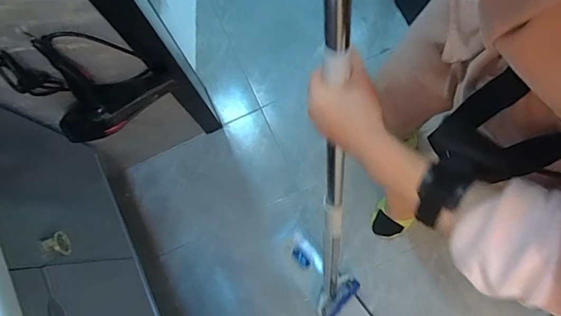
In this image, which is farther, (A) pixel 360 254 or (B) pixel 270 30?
(B) pixel 270 30

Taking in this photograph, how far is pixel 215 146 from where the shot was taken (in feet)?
4.480

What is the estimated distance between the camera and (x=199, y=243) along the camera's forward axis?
131.8 cm

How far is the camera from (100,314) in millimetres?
920

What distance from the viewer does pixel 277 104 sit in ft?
4.571

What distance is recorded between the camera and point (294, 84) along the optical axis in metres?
1.398

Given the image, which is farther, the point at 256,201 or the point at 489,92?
the point at 256,201

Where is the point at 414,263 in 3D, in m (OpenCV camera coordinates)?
(0.415, 0.327, 1.278)

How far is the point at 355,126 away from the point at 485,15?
0.146 m

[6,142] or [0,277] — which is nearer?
[0,277]

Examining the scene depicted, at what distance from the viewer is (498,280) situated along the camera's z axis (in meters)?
0.315

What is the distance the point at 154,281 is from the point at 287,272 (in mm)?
419

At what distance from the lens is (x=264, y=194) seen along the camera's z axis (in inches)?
52.99

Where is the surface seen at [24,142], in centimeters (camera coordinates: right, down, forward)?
(-51.7, -3.1, 83.1)

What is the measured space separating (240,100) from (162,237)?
521mm

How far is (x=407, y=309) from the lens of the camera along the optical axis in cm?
124.7

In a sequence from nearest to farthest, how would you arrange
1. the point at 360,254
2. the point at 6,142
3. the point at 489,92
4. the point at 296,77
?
1. the point at 489,92
2. the point at 6,142
3. the point at 360,254
4. the point at 296,77

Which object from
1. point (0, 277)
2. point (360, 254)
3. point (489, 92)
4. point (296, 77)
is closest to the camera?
point (489, 92)

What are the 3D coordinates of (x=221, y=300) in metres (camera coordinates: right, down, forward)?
(-0.189, 0.454, 1.311)

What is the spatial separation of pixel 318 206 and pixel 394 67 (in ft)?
2.082

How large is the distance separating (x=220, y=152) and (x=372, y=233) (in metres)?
0.553

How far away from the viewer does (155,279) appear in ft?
4.230

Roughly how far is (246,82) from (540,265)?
1245 millimetres
